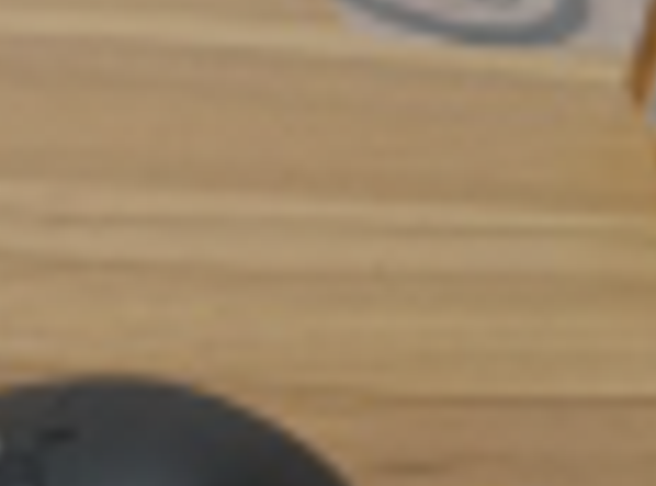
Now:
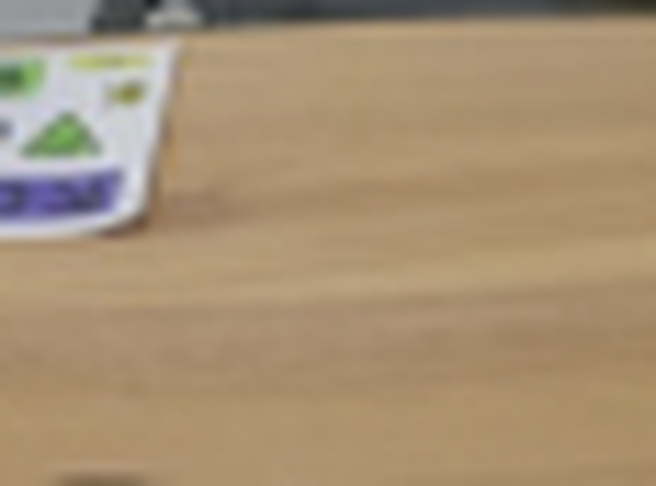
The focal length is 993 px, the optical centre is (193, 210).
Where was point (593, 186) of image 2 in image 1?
out of view
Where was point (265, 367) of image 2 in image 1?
out of view
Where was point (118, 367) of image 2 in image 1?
out of view
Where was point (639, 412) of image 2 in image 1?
out of view
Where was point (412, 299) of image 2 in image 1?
out of view
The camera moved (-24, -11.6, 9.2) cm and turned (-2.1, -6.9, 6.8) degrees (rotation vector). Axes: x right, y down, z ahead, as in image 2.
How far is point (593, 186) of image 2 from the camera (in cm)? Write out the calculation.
Match in image 1: out of view, so can't triangulate
Depth ~ 40.3 cm
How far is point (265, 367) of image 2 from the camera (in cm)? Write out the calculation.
Match in image 1: out of view, so can't triangulate
Depth ~ 34.9 cm
